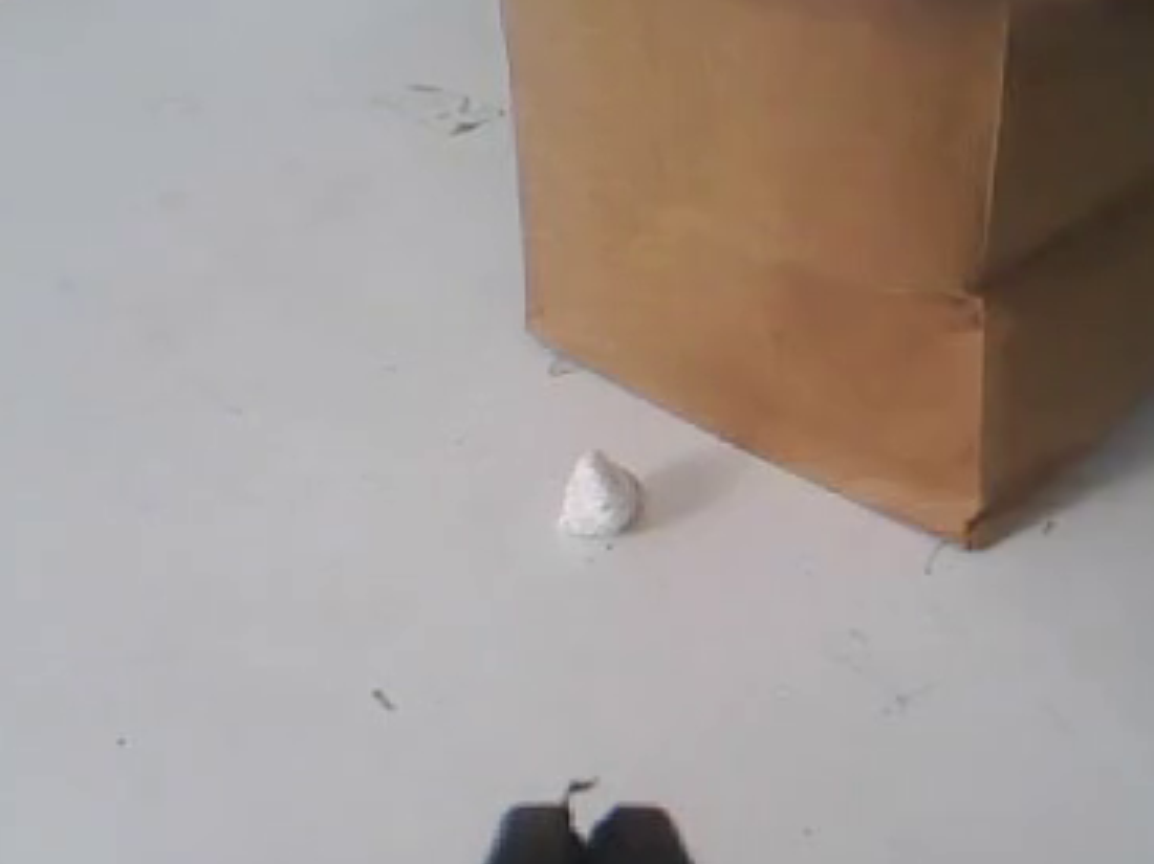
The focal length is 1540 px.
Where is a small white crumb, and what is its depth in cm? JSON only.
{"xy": [602, 504], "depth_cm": 35.0}
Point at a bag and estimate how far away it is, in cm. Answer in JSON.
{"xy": [907, 246], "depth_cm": 29.8}
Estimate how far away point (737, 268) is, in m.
0.34
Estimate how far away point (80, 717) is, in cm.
33.8
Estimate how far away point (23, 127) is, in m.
0.57
